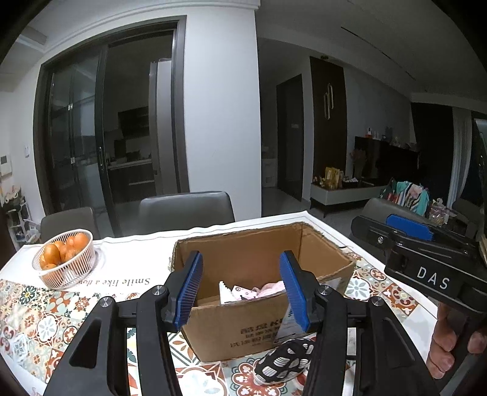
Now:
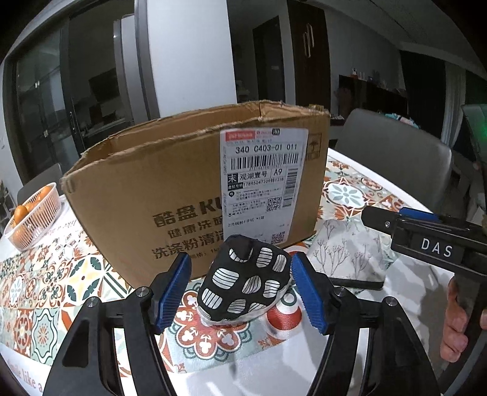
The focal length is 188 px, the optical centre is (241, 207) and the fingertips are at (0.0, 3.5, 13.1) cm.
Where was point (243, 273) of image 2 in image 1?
[292, 358]
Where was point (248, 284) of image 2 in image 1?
[292, 363]
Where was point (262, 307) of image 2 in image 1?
[295, 373]
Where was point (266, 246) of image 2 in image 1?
[305, 342]
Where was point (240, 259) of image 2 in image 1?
[294, 352]
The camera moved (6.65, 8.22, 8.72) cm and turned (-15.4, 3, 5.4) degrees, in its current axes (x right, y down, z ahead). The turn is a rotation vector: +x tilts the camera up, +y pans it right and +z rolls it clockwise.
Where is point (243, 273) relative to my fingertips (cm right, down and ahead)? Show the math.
Match in image 1: (292, 358)
Lens distortion: too large to triangulate
Estimated depth ≈ 12.9 cm
Right of the camera ≈ 0.2 cm
Down from the camera ≈ 4.8 cm
From the fingertips = (right, down, depth) − fingertips = (0.2, 4.8, 12.9) − (0.0, 3.5, 13.1) = (0.2, 1.3, -0.2) cm
If I closed now, would that point be between the fingertips? maybe
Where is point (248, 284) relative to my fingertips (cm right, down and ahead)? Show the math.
Match in image 1: (292, 363)
Lens distortion: too large to triangulate
Estimated depth ≈ 13.4 cm
Right of the camera ≈ 0.5 cm
Down from the camera ≈ 5.9 cm
From the fingertips = (right, down, depth) − fingertips = (0.5, 5.9, 13.4) − (0.0, 3.5, 13.1) = (0.5, 2.4, 0.3) cm
If I closed now, would that point be between the fingertips? no
